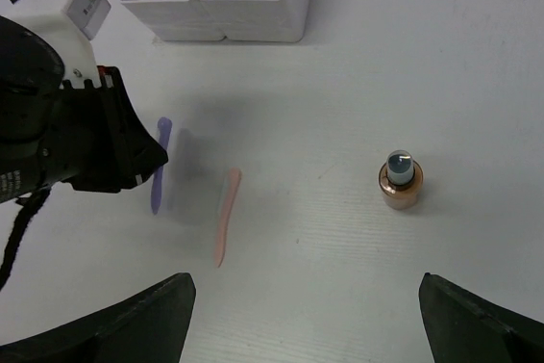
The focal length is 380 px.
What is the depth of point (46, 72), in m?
0.20
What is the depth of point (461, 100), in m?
0.36
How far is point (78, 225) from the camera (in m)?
0.45
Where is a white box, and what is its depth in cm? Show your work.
Location: (246, 18)
Endpoints: (213, 19), (305, 19)
Size in pixels = 305 − 213 = 92 px
True size ≈ 9.5 cm
Depth = focal length × true size / size in pixels = 380 × 9.5 / 92 = 39.2 cm
